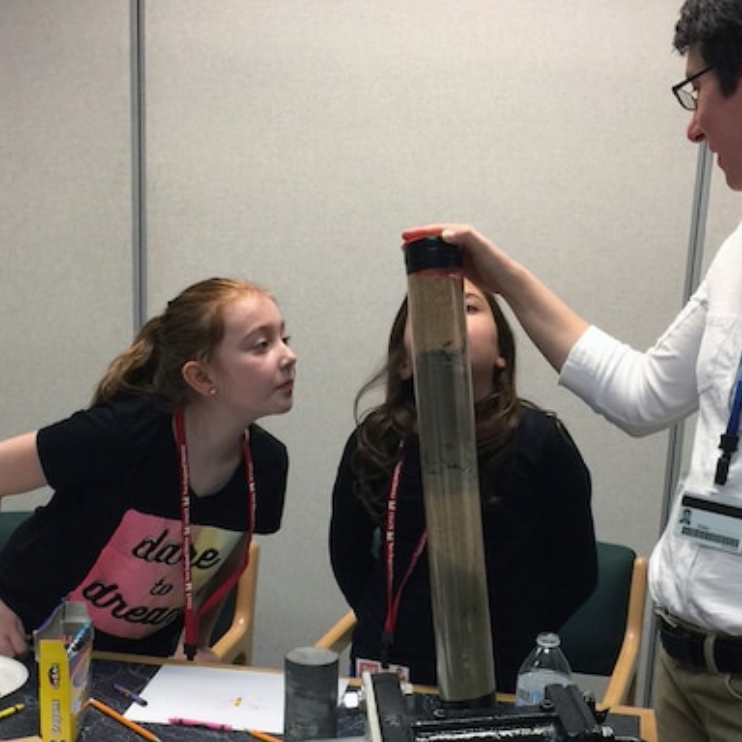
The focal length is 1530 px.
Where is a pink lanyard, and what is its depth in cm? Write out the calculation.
Location: (188, 538)
Endpoints: (180, 408), (196, 656)
Size in the image = sqrt((196 - 180)^2 + (656 - 408)^2) = 249 px
Physical size ≈ 37.6 cm
Depth = focal length * physical size / size in the image = 1530 * 37.6 / 249 = 231.0 cm
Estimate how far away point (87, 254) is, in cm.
321.2
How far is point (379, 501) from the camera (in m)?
2.379
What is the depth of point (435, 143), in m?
3.042
